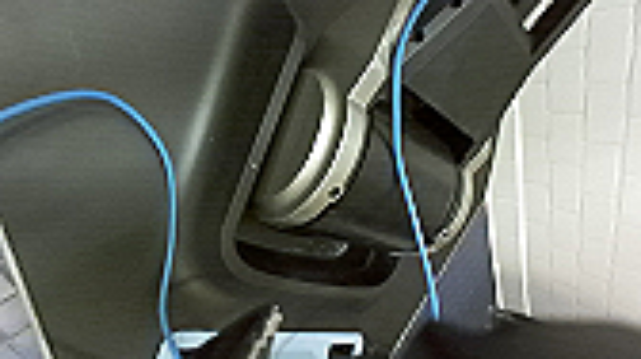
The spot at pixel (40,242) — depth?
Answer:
19.2 cm
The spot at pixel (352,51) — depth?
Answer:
21.6 cm
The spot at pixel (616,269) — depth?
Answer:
100.1 cm
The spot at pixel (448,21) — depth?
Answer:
18.9 cm
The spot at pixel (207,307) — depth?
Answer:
25.9 cm
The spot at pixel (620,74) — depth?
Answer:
74.1 cm
